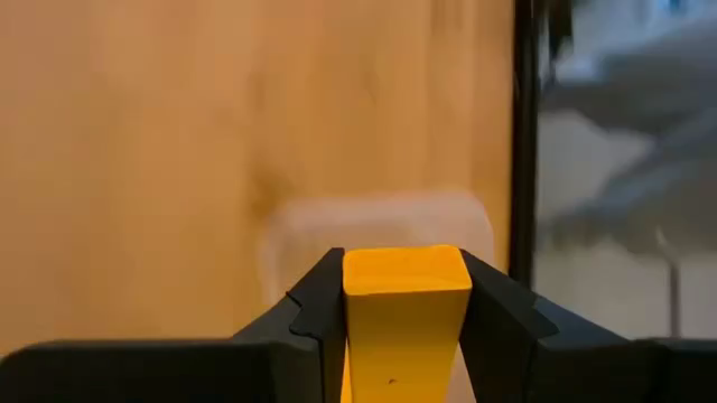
what is distance between the yellow block @ (403, 302) and pixel (459, 44)

roughly 12.7in

How far from the camera would you say pixel (485, 244) is?

roughly 13.3in

whats closer to the camera pixel (83, 376) or the yellow block @ (403, 302)

pixel (83, 376)

Report the depth value at pixel (559, 144).

roughly 14.8in

Is pixel (459, 44) nearer than 30in to the camera or not? True or false?

true

How far from the camera would you say pixel (44, 152) is?

roughly 8.6in

Give me the depth of pixel (261, 221).

roughly 10.4in

